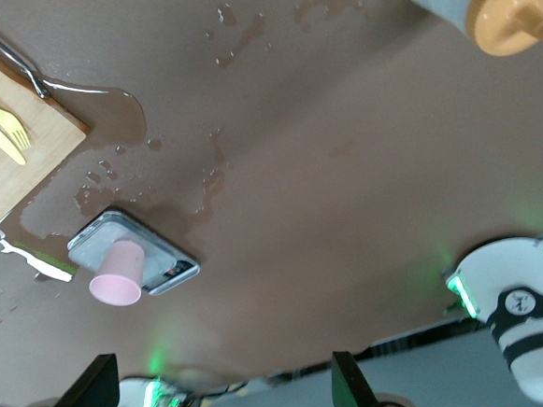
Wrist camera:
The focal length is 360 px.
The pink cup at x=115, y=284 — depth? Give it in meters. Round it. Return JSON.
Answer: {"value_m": 0.54}
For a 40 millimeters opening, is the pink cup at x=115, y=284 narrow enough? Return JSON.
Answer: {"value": false}
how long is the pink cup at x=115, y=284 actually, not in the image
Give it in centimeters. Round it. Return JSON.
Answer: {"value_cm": 10}
